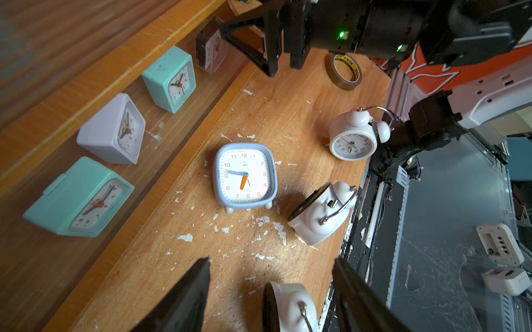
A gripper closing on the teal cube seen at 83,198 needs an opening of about 0.066 meters.
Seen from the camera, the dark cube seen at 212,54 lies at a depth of 0.295 meters.
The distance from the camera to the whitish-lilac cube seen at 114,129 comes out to 0.184 meters.
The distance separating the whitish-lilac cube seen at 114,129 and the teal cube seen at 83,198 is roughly 0.064 meters.
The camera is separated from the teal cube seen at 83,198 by 0.161 meters.
